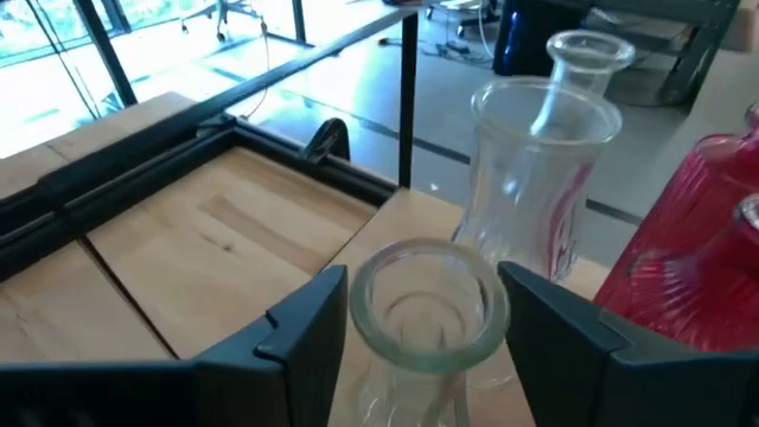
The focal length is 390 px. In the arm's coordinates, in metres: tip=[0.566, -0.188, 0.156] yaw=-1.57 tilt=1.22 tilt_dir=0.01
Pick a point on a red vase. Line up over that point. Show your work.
Red vase: at (715, 178)
Going straight down, the gripper lands at: (424, 279)
Gap right in the image ~ 0.120 m
Gap up in the image ~ 0.053 m
Image right, in the arm's axes = (cos(yaw), sin(yaw)) = (cos(-1.57), sin(-1.57)) = (0.001, -1.000)
Image up, in the arm's axes = (-sin(yaw), cos(yaw)) = (1.000, 0.001)
Move = gap right * image right + gap up * image up = 0.120 * (0.001, -1.000) + 0.053 * (1.000, 0.001) = (0.053, -0.120) m
Target = tip + move = (0.566, -0.188) + (0.053, -0.120) = (0.619, -0.308) m
Length of the move = sqrt(0.053**2 + (-0.120)**2) = 0.131 m
Already lined up (within 0.02 m)? 0.131 >= 0.02, so no
